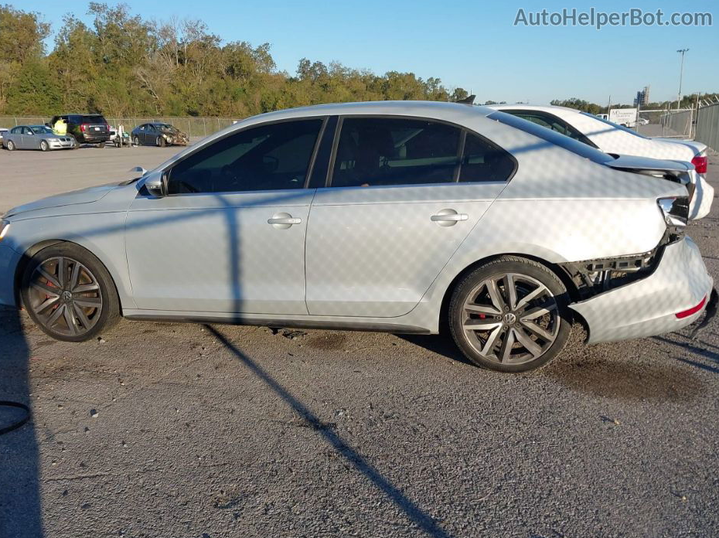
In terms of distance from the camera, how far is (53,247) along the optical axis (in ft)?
15.8

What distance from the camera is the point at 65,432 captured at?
3602 mm

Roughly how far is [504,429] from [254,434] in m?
1.38

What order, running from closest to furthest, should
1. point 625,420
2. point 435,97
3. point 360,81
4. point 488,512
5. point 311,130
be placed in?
1. point 488,512
2. point 625,420
3. point 311,130
4. point 435,97
5. point 360,81

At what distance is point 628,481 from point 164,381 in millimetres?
2851

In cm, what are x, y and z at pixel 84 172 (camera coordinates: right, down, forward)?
(-902, -316, 2100)

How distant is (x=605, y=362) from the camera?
177 inches

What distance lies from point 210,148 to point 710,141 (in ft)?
98.2

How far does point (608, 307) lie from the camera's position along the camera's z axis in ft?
13.2

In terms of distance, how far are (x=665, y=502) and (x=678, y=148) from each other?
6.66m

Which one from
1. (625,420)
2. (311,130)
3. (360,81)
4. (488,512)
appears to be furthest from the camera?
(360,81)

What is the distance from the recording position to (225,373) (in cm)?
437

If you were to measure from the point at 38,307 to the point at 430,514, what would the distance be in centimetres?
355

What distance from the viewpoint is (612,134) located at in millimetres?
8389

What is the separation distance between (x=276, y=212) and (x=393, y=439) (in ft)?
5.63

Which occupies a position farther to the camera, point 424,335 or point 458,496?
point 424,335

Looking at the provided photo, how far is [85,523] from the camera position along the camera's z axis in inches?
110

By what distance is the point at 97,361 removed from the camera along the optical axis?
4.63m

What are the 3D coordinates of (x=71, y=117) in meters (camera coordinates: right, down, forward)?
(-18.19, -9.54, 40.38)

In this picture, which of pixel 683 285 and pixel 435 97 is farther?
pixel 435 97

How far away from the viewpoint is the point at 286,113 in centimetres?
464

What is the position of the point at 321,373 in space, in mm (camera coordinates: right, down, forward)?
(-259, 708, 4356)
